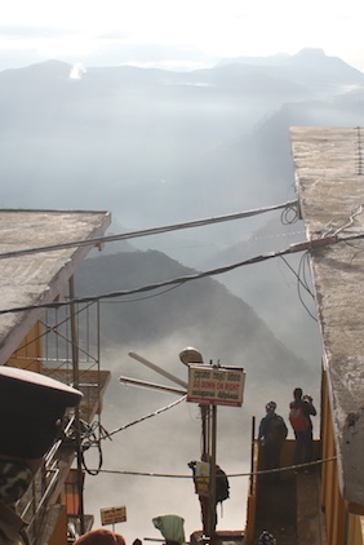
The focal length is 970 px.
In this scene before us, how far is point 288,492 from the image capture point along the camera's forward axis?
59.8 ft

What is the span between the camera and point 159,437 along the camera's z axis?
195 feet

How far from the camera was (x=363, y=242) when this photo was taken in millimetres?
7816

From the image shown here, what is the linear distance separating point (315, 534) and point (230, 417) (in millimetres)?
44766

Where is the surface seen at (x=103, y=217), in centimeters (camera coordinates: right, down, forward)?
(-98, -68, 1221)

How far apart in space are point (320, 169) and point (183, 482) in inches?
1695

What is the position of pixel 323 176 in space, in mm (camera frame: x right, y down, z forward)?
(1699, -1150, 11784)

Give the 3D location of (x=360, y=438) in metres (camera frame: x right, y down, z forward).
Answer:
(0.69, 0.65, 3.75)

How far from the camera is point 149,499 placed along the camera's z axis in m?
50.1

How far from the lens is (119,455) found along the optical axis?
5741 cm

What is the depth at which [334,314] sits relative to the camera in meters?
5.59

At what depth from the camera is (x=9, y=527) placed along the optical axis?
276 centimetres

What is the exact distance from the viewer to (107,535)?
4.07m

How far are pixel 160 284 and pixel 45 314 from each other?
297cm

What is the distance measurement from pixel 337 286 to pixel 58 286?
373cm

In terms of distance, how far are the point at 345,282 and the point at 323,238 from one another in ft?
4.27

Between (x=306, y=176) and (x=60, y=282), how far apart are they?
3787mm

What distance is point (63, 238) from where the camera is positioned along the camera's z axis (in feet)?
36.2
